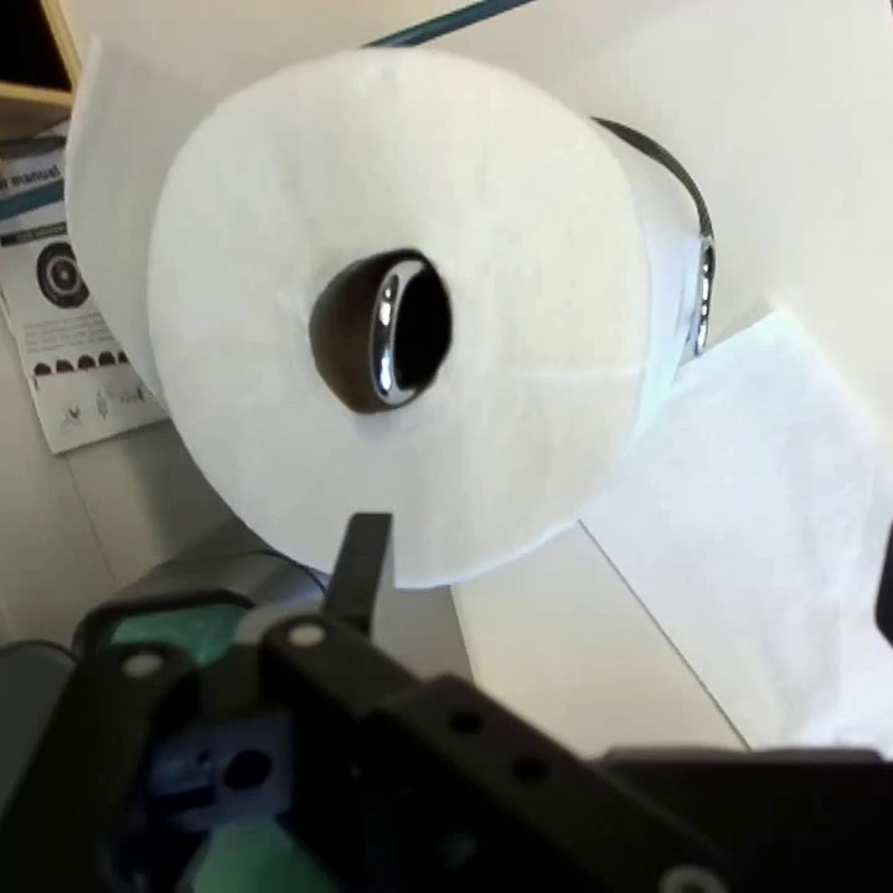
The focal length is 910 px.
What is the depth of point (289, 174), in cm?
24.0
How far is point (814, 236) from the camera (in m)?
0.51
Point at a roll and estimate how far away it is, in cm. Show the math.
Position in the image: (424, 283)
Edges: (167, 175), (627, 448)
Apparent span = sqrt((627 - 167)**2 + (448 - 175)**2) = 535 px
Real span ~ 14.5 cm
Distance from the camera = focal length * real span / apparent span = 910 * 14.5 / 535 = 24.7 cm
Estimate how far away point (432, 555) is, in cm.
25.6
